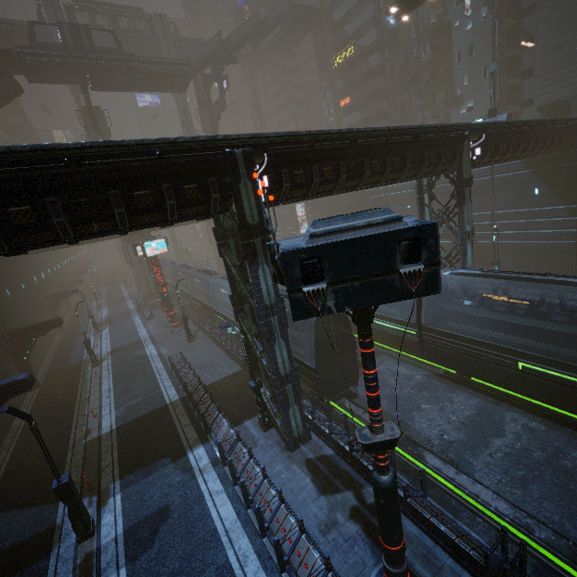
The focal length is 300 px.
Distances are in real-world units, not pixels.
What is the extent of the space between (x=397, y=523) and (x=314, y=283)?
6017 mm

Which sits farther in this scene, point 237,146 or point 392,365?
point 392,365

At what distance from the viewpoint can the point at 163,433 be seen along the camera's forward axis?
607 inches

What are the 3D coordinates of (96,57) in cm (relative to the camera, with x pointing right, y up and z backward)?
(-2179, 2623, -3332)

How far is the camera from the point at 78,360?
2756 cm

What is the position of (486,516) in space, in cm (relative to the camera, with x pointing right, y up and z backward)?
(649, -746, -981)

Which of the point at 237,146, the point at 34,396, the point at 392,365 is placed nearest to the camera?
the point at 237,146

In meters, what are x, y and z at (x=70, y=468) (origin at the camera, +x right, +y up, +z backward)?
(-10.46, -8.58, -14.30)

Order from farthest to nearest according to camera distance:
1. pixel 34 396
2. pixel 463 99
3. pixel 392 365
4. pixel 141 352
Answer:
pixel 463 99 > pixel 141 352 > pixel 34 396 > pixel 392 365

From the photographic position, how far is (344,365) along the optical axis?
615 inches

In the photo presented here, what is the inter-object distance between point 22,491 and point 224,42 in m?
50.4

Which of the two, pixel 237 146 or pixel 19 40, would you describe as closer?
pixel 237 146

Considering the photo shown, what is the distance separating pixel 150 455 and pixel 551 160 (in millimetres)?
33781

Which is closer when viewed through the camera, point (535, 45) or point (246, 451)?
point (246, 451)

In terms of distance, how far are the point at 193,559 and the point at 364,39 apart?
58479 millimetres

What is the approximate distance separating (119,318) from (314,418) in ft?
115

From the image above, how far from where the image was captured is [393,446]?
6.24 metres

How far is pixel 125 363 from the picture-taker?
24.9 meters

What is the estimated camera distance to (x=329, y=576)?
25.3ft

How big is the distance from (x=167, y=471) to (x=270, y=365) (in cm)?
658

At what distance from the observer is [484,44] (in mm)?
34420

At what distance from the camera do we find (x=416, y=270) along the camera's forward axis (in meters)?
4.90

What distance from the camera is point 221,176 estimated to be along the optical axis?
9.48 metres
